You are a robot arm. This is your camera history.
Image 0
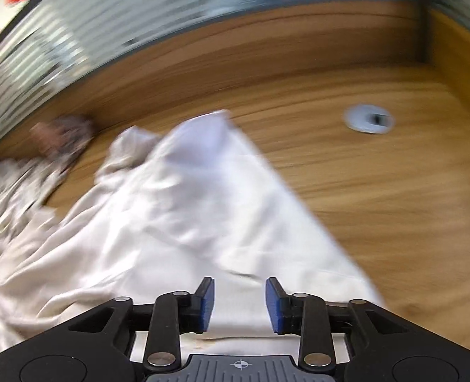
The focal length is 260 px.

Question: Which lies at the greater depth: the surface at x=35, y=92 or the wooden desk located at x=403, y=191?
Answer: surface at x=35, y=92

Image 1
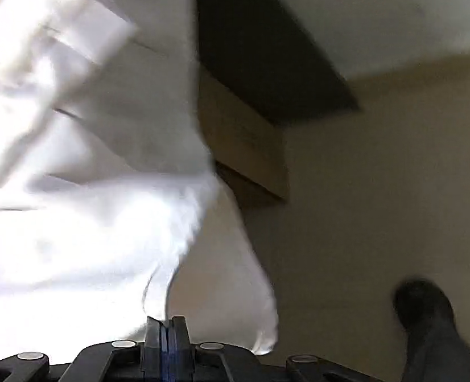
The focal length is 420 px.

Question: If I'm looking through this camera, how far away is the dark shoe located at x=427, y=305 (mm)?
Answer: 736

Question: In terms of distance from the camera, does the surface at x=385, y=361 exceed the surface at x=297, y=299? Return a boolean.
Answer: false

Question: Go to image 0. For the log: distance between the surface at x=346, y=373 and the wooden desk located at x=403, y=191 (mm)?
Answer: 297

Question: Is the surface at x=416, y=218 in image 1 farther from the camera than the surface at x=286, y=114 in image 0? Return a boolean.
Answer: true

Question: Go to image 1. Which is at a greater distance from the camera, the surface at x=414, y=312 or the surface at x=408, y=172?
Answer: surface at x=408, y=172

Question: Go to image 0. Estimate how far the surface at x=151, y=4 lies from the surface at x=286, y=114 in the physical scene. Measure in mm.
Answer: 298

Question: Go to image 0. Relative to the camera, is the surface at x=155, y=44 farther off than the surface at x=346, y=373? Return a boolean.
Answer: true

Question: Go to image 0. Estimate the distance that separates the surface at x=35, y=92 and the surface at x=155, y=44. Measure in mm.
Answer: 317

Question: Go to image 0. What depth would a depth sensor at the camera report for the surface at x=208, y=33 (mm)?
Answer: 390

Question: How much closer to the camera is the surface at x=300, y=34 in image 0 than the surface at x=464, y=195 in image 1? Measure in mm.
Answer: 434

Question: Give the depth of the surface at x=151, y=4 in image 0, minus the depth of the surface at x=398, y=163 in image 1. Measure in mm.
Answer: -576

